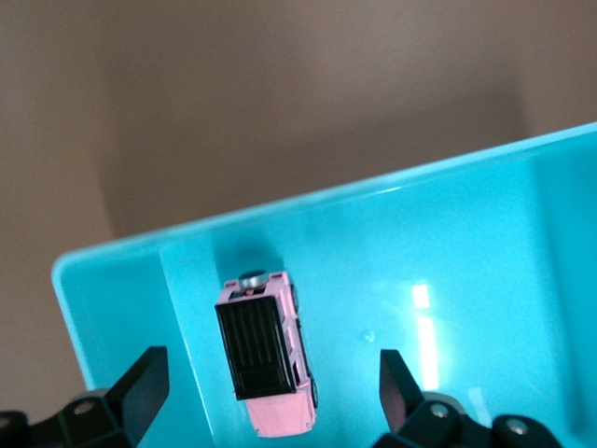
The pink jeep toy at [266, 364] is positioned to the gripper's left.
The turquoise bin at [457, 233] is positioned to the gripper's right.
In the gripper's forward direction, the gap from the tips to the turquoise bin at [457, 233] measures 10.8 centimeters.
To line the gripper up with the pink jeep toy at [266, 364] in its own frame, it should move 1.1 centimeters left and 3.8 centimeters down.
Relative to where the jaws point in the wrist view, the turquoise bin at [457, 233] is 4.1 centimeters up.
